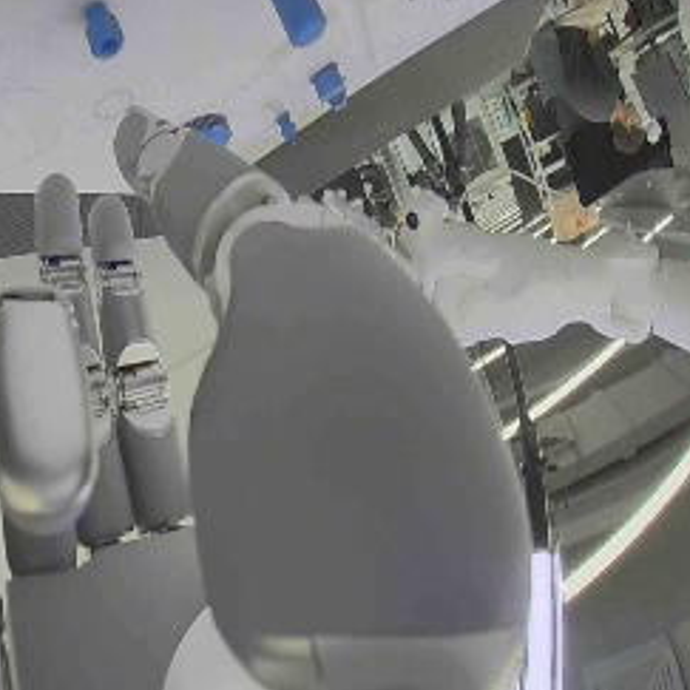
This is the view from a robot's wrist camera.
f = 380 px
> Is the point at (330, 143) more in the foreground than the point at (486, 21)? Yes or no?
No
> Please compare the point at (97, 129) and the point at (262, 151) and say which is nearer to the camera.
The point at (97, 129)
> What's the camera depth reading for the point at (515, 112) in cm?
About 308.9 centimeters
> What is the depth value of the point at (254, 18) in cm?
About 17.8 centimeters
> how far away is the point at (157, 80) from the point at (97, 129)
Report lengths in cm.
About 4.7 centimeters
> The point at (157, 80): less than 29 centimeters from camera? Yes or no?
Yes
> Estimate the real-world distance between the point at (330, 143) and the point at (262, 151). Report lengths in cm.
About 15.2 centimeters
